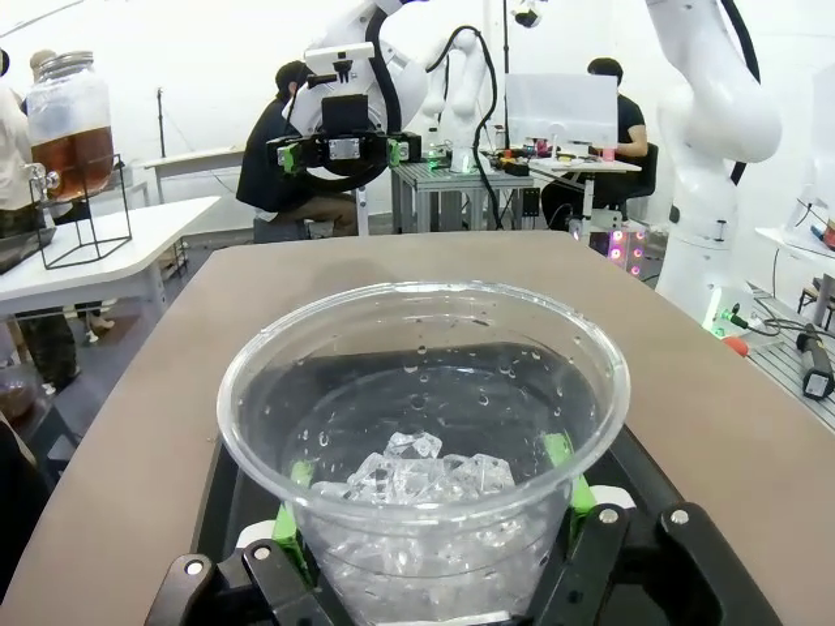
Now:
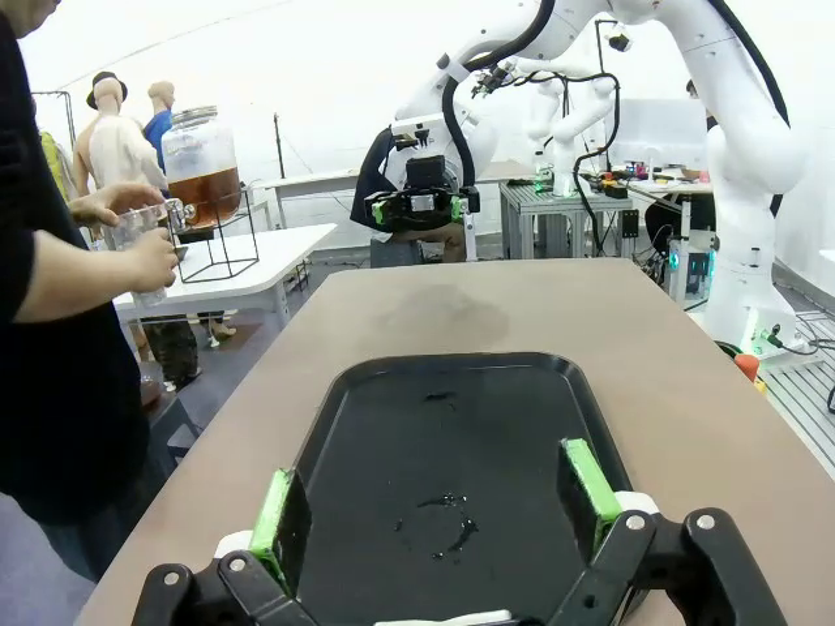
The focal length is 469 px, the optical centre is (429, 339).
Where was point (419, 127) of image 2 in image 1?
[341, 56]
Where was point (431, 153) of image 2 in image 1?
[352, 91]
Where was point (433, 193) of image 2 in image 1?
[359, 137]
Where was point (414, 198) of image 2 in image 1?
[333, 143]
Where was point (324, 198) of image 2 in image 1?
[205, 178]
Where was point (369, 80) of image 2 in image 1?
[259, 53]
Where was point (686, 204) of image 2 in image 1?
[590, 182]
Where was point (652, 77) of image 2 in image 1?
[553, 57]
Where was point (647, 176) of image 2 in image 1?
[550, 154]
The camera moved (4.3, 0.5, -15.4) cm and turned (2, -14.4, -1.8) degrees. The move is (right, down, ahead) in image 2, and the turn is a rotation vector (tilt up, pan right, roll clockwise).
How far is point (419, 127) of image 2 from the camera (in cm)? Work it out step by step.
Same point in image 1: (341, 56)
Lens distortion: too large to triangulate
Depth by eye ~ 62.8 cm
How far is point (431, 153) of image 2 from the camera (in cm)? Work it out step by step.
Same point in image 1: (352, 91)
Lens distortion: too large to triangulate
Depth by eye ~ 67.6 cm
